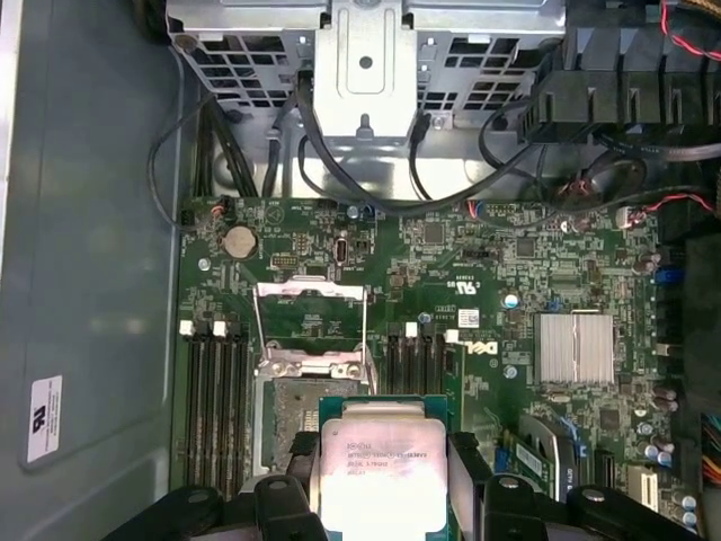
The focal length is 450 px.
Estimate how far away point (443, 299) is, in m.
0.281
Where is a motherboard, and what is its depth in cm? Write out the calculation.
Location: (526, 324)
Opposite edges: (179, 338), (656, 364)
Size in pixels = √((656 − 179)² + (364 − 338)²) = 478 px
Actual size ≈ 29.4 cm
Distance from the camera = focal length × actual size ÷ size in pixels = 450 × 29.4 ÷ 478 = 27.7 cm
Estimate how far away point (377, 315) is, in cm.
28.1
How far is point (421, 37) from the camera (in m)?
0.217
